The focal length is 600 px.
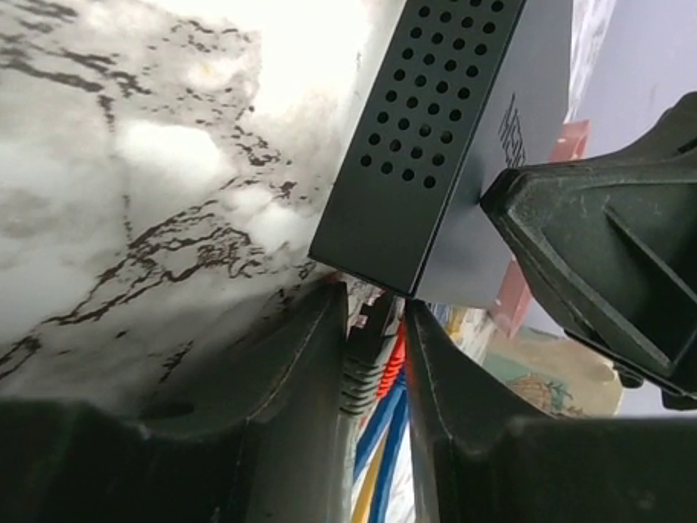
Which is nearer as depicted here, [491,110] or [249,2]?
[249,2]

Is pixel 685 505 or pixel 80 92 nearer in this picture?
pixel 685 505

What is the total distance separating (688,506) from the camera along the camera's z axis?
3.0cm

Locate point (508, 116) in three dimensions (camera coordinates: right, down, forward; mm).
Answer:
(40, -36, 147)

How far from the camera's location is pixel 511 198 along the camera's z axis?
5.66 inches

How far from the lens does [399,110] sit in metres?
0.127

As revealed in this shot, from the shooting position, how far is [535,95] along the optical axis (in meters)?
0.168

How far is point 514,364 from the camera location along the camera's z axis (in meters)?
0.618

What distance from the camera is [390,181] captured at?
4.99 inches

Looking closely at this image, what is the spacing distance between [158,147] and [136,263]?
0.63 inches

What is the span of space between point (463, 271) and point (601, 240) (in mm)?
40

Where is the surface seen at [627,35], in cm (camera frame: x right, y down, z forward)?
(31.4, -25.4, 64.0)

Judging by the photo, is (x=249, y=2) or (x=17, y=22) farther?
(x=249, y=2)

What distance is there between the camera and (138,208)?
79mm

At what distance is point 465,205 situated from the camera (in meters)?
0.140

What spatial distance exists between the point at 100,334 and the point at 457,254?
92 millimetres

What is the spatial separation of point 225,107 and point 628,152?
0.150 metres
